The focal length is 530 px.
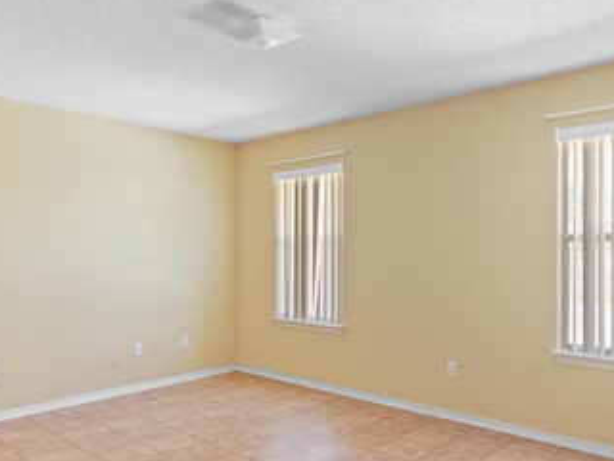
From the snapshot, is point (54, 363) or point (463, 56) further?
point (54, 363)

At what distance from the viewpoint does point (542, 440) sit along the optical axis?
3605mm

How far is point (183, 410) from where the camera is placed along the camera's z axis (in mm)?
4474

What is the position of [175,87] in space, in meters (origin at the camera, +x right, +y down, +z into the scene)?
(-0.97, -1.06, 4.02)

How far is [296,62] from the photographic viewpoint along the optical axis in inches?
137

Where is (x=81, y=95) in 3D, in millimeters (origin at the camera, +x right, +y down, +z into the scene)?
(-1754, -1051, 4265)

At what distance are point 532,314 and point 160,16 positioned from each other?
9.96ft

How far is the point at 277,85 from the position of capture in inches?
156

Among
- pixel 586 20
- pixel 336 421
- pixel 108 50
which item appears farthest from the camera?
pixel 336 421

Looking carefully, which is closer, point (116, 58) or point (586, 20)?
point (586, 20)

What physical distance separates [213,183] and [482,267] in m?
3.11

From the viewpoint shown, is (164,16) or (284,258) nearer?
(164,16)

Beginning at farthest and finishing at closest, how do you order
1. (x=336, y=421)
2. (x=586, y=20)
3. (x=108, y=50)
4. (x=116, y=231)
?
(x=116, y=231), (x=336, y=421), (x=108, y=50), (x=586, y=20)

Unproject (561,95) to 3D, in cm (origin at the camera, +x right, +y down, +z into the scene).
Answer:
(175, -92, 361)

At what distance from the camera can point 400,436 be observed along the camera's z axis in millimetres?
3764

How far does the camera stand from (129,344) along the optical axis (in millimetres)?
5058

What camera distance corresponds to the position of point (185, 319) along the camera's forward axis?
5516mm

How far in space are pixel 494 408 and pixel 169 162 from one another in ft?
12.4

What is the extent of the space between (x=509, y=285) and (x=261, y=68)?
7.63ft

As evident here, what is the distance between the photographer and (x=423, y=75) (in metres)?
3.72

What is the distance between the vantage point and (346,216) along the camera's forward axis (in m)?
4.99

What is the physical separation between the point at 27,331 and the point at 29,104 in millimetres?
1854

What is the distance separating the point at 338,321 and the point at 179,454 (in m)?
2.00
